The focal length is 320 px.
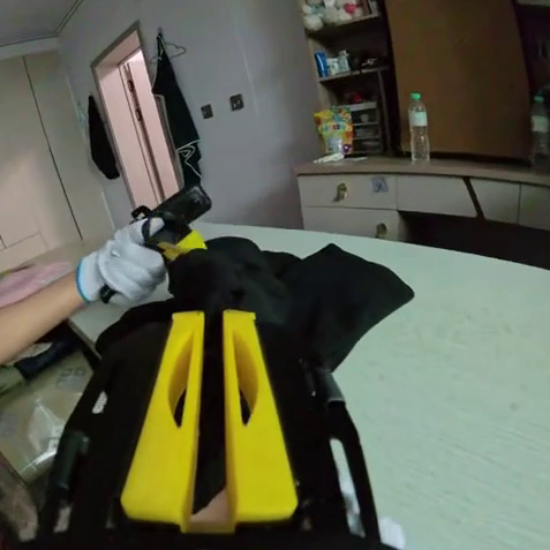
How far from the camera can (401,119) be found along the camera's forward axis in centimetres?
125.4

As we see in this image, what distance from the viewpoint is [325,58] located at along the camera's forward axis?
4.754ft

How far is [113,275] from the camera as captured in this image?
0.386 meters

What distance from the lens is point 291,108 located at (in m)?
1.829

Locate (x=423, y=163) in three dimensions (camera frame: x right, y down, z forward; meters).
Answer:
(0.575, -0.430, 1.165)

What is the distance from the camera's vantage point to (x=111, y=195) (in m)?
3.226

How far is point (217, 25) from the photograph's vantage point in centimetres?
176.4

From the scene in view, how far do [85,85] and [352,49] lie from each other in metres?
2.672

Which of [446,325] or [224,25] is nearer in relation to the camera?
[446,325]

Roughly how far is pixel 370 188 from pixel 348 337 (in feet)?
3.418

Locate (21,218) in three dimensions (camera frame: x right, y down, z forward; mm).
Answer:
(-2500, -649, 2595)

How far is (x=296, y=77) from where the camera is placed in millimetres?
1716

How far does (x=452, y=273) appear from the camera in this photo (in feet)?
1.518

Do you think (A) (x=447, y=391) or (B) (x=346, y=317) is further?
(B) (x=346, y=317)

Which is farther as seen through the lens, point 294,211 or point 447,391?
point 294,211

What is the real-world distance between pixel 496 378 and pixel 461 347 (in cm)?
5.5

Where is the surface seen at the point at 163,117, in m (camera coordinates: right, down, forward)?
(-0.821, -1.253, 2.287)

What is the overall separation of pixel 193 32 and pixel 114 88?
126.6cm

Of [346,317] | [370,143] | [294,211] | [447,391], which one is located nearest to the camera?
[447,391]

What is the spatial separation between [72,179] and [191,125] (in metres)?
1.708

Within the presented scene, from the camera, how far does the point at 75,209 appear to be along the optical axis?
306.1cm

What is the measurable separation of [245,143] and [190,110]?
0.541 m

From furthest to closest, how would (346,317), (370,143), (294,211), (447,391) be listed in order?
1. (294,211)
2. (370,143)
3. (346,317)
4. (447,391)
